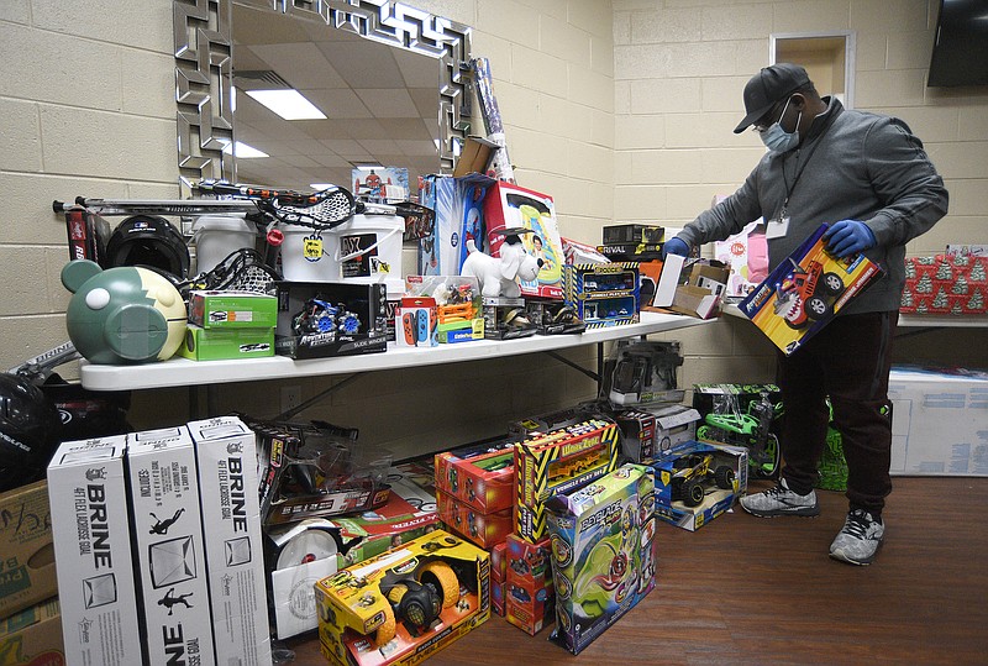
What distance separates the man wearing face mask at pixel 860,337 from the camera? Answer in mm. around 2104 millimeters
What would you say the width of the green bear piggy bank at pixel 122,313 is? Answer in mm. around 302 millimeters
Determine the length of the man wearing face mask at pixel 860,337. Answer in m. around 1.651 meters
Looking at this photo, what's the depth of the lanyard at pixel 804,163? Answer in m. around 2.220 meters
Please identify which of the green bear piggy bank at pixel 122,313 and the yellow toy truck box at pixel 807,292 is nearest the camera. the green bear piggy bank
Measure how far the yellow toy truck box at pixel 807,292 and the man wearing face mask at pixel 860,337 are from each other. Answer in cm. around 23.9 centimeters
